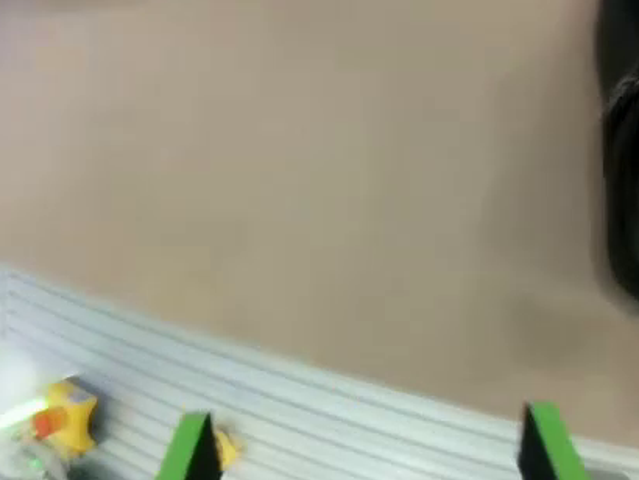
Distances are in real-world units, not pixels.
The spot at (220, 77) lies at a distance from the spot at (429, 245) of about 23 centimetres.
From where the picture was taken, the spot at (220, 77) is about 47 centimetres away.
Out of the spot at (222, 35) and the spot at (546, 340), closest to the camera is the spot at (546, 340).
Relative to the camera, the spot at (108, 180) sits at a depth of 53 centimetres.
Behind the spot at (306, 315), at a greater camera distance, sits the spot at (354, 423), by 14 centimetres.
